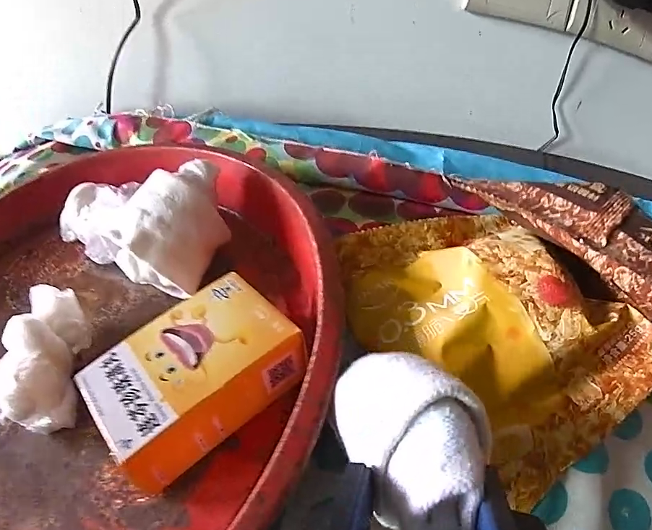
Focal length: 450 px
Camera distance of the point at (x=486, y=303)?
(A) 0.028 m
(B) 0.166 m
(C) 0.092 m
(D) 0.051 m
B
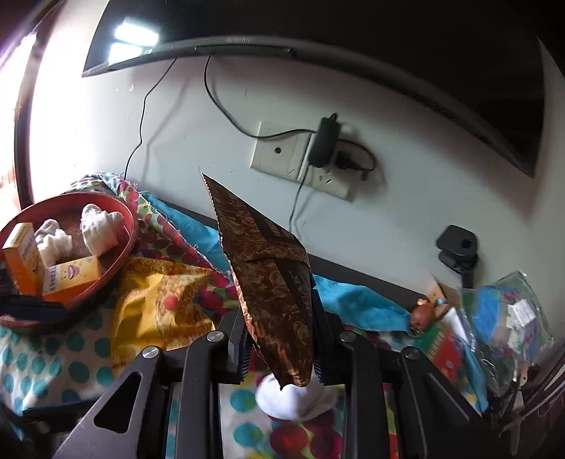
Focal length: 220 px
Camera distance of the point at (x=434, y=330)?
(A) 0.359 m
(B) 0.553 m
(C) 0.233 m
C
